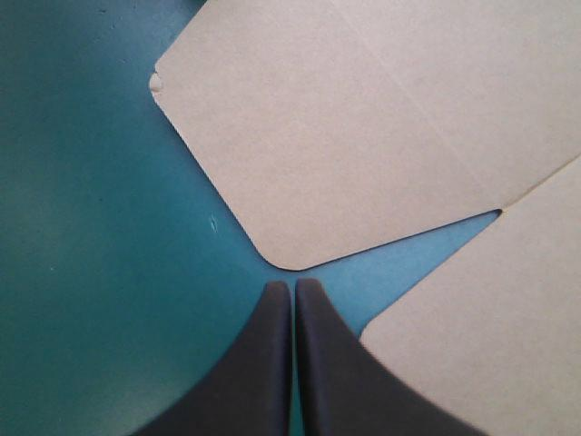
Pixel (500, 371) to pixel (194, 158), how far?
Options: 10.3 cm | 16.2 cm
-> 16.2 cm
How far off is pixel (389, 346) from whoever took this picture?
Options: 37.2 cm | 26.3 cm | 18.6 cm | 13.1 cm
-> 18.6 cm
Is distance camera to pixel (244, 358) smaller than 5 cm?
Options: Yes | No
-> No
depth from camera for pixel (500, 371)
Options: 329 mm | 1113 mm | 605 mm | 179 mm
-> 179 mm
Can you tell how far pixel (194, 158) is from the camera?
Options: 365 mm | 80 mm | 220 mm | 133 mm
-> 220 mm
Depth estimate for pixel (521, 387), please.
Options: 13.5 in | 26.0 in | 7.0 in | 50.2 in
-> 7.0 in
